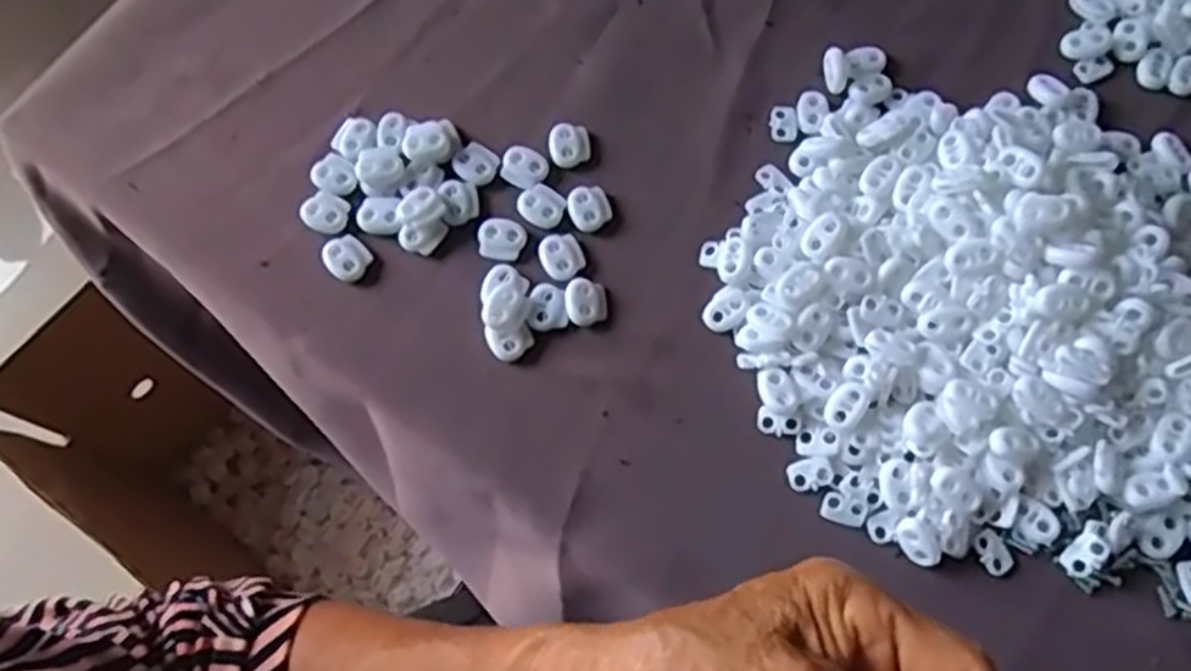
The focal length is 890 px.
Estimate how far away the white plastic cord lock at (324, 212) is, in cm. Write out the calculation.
Edges: (301, 205), (348, 222)
Real size ≈ 2.3 cm
Size in the image = √((348 - 301)² + (222 - 205)²) = 50 px
Depth = focal length · real size / size in the image = 890 · 2.3 / 50 = 40.9 cm
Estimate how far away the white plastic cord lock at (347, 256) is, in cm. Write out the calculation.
Edges: (327, 241), (362, 277)
Real size ≈ 2.3 cm
Size in the image = √((362 - 327)² + (277 - 241)²) = 50 px
Depth = focal length · real size / size in the image = 890 · 2.3 / 50 = 40.9 cm
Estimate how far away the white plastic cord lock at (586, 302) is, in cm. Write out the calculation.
Edges: (584, 277), (584, 327)
Real size ≈ 2.2 cm
Size in the image = 327 - 277 = 50 px
Depth = focal length · real size / size in the image = 890 · 2.2 / 50 = 39.2 cm
